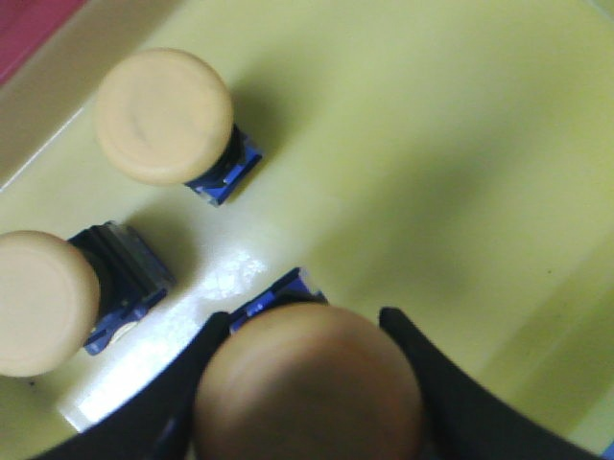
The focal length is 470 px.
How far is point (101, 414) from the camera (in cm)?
20.3
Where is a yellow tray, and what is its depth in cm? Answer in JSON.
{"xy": [434, 176], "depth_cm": 20.4}
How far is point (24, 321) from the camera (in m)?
0.13
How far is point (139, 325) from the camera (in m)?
0.20
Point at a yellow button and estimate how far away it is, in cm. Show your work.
Position in the image: (50, 287)
Opposite edges: (49, 235), (49, 370)
Apparent size = 370 - 235 = 135 px
Physical size: about 3.7 cm
Depth = focal length * physical size / apparent size = 470 * 3.7 / 135 = 12.9 cm
